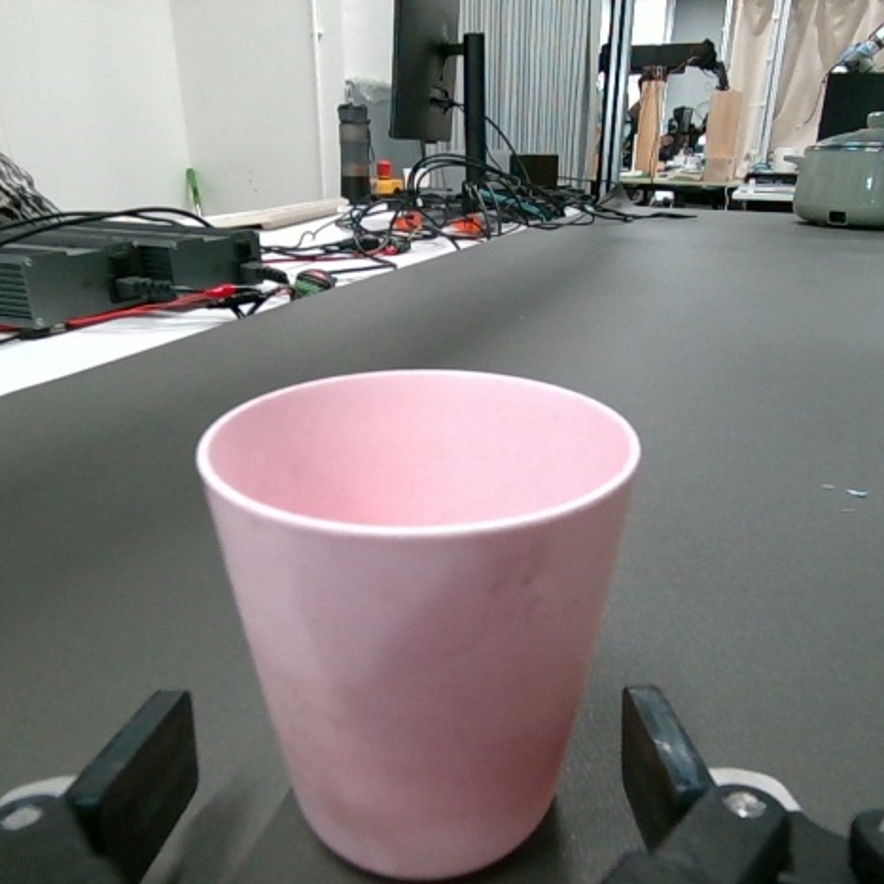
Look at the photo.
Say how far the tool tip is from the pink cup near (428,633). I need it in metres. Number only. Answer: 0.070
